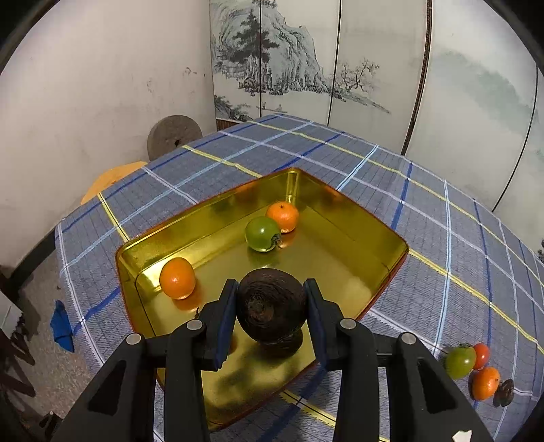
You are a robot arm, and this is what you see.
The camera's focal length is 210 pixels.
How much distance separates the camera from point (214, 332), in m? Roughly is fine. Approx. 0.08 metres.
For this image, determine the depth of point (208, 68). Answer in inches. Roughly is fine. Approx. 51 inches.
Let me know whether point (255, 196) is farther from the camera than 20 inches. No.
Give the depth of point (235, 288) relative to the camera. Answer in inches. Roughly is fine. Approx. 4 inches.
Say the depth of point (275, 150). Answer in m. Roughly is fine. Approx. 0.41 metres.
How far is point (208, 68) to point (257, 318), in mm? Approx. 1895 millimetres.
